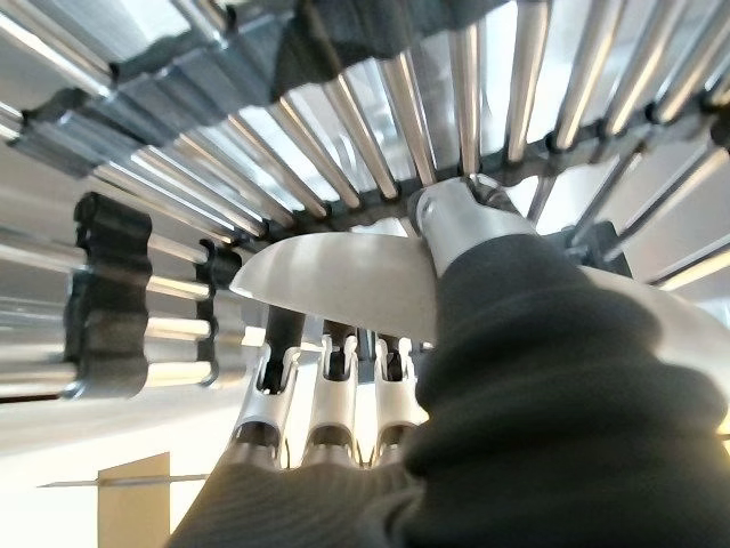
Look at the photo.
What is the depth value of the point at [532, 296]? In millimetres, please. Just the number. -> 56
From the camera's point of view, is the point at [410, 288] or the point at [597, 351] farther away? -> point at [410, 288]
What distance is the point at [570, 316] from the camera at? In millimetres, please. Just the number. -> 51
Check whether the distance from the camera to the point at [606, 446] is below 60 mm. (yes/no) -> yes
